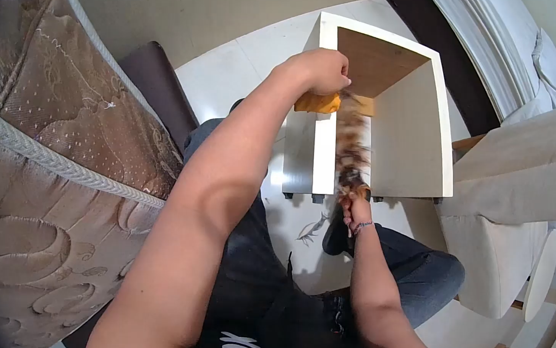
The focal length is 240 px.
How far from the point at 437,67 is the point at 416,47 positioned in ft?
0.291

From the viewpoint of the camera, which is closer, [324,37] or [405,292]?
[405,292]

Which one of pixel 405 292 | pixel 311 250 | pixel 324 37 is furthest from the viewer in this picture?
pixel 311 250

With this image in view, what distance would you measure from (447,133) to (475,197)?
19.5 centimetres

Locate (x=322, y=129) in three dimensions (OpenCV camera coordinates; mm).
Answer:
(90, -89, 468)

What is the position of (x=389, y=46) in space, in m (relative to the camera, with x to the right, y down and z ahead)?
(0.311, -0.366, 0.550)

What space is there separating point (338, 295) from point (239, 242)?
0.942 feet

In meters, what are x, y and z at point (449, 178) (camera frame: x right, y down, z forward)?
(0.451, 0.016, 0.507)

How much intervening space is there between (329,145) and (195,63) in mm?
694

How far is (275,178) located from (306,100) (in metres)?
0.503

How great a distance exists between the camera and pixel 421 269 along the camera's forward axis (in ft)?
1.462

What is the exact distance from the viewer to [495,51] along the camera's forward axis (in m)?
0.574

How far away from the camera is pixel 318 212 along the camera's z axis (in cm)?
85.7

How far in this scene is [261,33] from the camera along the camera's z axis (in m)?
0.892

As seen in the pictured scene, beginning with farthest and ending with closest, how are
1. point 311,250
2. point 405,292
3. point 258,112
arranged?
point 311,250 > point 405,292 > point 258,112

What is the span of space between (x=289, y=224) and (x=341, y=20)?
687mm

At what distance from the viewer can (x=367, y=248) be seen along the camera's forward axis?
0.501 metres

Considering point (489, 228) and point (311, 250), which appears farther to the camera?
point (311, 250)

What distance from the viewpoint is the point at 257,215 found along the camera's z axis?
0.394 metres

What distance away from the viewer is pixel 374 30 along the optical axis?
1.674ft

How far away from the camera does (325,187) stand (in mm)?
464

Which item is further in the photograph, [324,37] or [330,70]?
[324,37]

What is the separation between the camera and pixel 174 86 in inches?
22.57
